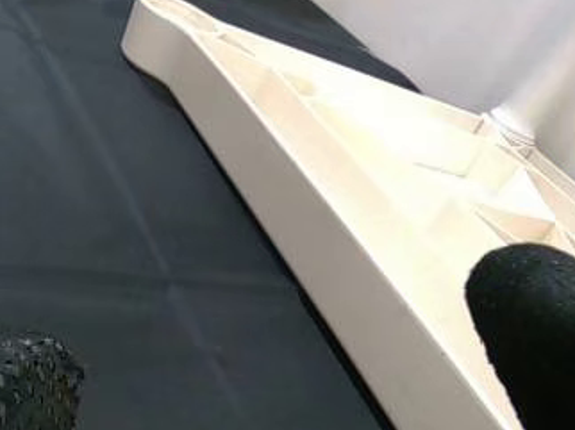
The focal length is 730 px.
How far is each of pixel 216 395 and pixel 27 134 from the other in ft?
0.471

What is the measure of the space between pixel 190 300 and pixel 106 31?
243 mm

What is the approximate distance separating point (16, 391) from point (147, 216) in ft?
0.683

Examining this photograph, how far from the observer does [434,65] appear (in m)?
0.808

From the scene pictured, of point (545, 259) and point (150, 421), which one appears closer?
point (545, 259)

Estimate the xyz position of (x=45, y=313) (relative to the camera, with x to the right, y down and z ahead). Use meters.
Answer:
(-0.073, 0.030, 0.211)

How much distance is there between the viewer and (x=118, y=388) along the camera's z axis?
0.200 metres

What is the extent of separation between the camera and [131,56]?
417 mm

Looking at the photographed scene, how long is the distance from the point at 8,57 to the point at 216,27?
14.0 centimetres

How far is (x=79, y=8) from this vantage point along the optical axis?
1.469ft

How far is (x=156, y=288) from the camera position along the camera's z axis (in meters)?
0.249

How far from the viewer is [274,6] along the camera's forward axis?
0.771 metres

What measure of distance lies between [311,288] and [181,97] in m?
0.154

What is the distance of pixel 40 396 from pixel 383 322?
200mm

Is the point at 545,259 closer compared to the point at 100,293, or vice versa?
the point at 545,259

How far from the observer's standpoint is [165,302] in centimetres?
24.4

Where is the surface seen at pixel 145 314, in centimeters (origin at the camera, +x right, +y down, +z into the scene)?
(-4.7, 3.3, 23.4)

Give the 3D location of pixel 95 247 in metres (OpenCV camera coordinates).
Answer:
(-0.068, 0.012, 0.251)

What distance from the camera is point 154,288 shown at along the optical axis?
248 millimetres

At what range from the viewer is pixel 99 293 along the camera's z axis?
0.757ft
